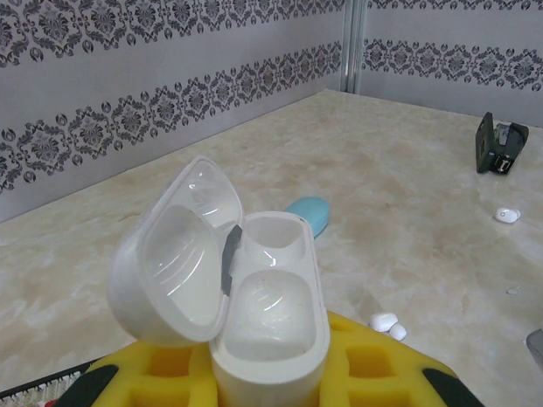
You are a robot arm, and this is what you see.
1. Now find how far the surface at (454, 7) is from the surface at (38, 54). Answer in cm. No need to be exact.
roughly 72 centimetres
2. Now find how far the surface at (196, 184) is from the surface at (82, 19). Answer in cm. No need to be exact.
roughly 44 centimetres
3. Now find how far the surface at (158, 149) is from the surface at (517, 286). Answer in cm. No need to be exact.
roughly 49 centimetres
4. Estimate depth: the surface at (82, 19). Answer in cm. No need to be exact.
roughly 41 centimetres
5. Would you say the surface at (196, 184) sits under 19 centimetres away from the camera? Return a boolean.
true
